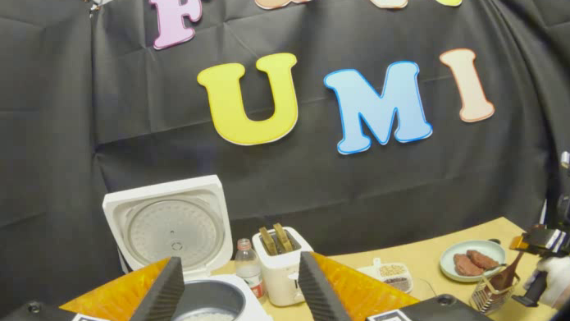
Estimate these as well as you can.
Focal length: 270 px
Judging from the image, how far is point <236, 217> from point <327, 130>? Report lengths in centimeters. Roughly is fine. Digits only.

49

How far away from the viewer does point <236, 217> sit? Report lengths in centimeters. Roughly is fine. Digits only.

94

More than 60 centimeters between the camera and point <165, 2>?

Yes.

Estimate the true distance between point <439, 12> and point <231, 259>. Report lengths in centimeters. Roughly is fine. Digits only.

143

